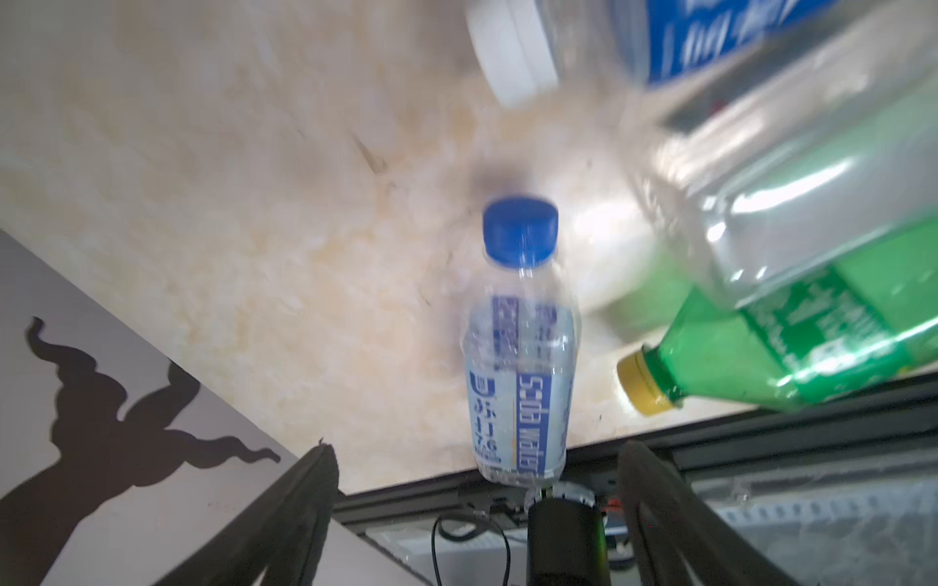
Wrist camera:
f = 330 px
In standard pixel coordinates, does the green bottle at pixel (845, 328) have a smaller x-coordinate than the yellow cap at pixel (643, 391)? No
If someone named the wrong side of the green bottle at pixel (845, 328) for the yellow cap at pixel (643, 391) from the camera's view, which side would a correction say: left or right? Left
